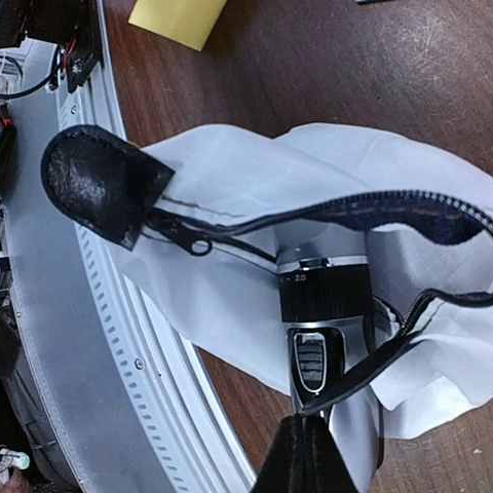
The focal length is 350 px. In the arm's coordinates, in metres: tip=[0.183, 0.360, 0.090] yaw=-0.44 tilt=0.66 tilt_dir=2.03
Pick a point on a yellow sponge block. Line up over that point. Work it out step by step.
Yellow sponge block: at (186, 21)
Where the gripper would land: (356, 383)
Gap right in the picture ~ -0.111 m
Gap up in the picture ~ 0.198 m
Picture right, in the arm's axes = (cos(yaw), sin(yaw)) = (cos(-0.44), sin(-0.44)) = (0.905, -0.426)
Picture up, in the arm's axes = (-sin(yaw), cos(yaw)) = (0.426, 0.905)
Move = gap right * picture right + gap up * picture up = -0.111 * (0.905, -0.426) + 0.198 * (0.426, 0.905) = (-0.016, 0.226) m
New position = tip + move = (0.183, 0.360) + (-0.016, 0.226) = (0.167, 0.586) m
Distance to move = sqrt((-0.016)**2 + 0.226**2) = 0.227 m
Lined up before moving (within 0.02 m)? 0.227 >= 0.02, so no
